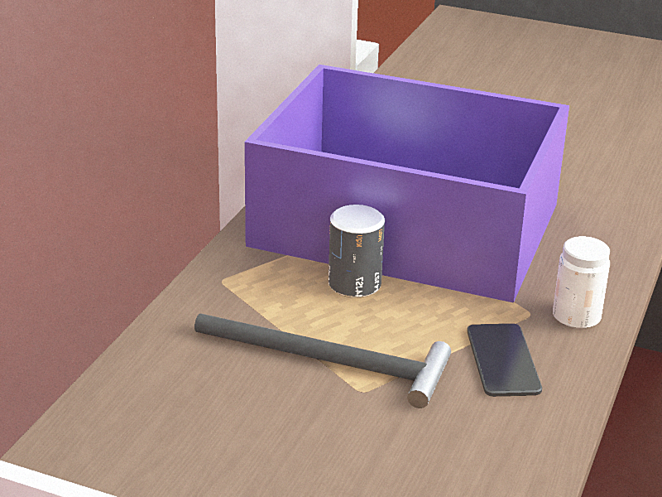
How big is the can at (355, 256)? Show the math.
Real size ~ 12.7 cm
Endpoints: (353, 297), (358, 205)
Size in pixels = sqrt((358 - 353)**2 + (297 - 205)**2) = 92 px
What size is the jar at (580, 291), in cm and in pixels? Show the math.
Real size ~ 12.2 cm
Endpoints: (575, 328), (588, 237)
Size in pixels = sqrt((588 - 575)**2 + (328 - 237)**2) = 92 px
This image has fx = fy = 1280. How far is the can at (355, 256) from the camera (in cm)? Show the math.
Distance = focal length * real size / size in pixels = 1280 * 12.7 / 92 = 176.7 cm
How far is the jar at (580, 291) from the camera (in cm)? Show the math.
Distance = focal length * real size / size in pixels = 1280 * 12.2 / 92 = 169.7 cm
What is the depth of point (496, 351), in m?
1.653
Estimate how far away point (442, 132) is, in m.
2.006
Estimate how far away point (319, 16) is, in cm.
294.1
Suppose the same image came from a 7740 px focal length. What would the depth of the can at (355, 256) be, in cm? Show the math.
Distance = focal length * real size / size in pixels = 7740 * 12.7 / 92 = 1068.5 cm
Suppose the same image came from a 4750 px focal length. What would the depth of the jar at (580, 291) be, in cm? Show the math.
Distance = focal length * real size / size in pixels = 4750 * 12.2 / 92 = 629.9 cm
